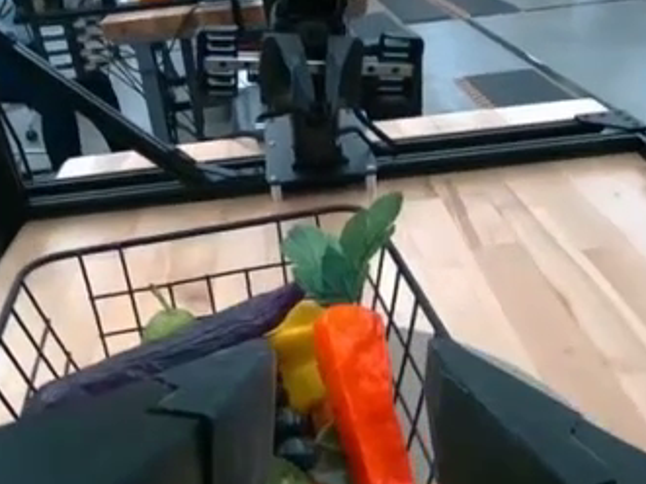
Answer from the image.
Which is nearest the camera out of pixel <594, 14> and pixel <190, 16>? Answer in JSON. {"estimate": "pixel <190, 16>"}
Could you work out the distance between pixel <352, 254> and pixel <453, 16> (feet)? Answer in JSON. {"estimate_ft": 16.8}
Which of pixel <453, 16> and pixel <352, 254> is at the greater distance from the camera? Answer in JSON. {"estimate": "pixel <453, 16>"}
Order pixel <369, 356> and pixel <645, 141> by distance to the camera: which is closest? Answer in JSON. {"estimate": "pixel <369, 356>"}
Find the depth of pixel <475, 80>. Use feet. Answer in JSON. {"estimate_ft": 12.2}
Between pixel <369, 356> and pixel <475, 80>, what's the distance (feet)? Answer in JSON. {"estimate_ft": 11.9}
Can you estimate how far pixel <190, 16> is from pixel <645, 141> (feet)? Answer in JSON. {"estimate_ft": 5.1}
